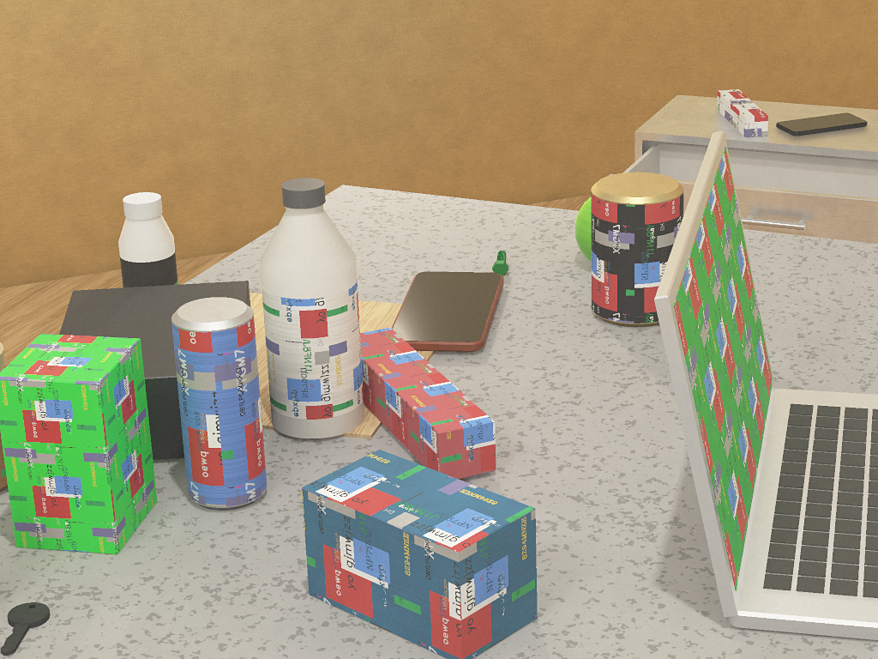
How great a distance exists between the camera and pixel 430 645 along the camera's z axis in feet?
3.498

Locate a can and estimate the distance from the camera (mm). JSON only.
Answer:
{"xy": [632, 244], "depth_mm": 1481}

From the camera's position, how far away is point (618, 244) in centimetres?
148.5

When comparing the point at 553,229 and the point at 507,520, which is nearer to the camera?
the point at 507,520

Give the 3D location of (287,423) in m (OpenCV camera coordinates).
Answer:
(-0.108, 0.067, 1.333)

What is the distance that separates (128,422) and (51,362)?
6.2 centimetres

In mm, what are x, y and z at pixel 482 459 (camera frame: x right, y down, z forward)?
(29, 88, 1264)

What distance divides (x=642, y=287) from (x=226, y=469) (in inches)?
16.68

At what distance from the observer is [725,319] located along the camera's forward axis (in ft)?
3.889

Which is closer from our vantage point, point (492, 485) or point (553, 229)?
point (492, 485)

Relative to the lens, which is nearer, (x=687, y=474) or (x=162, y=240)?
(x=687, y=474)

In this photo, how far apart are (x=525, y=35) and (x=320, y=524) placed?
3.618 metres

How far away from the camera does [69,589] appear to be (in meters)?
1.149

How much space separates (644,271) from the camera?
1.489 m

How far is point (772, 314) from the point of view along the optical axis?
152.7 centimetres

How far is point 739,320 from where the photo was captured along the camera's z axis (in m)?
1.240

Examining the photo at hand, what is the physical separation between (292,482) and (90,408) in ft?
0.582

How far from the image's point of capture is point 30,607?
3.694 ft

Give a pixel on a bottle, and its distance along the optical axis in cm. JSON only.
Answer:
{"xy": [311, 319], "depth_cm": 129.7}
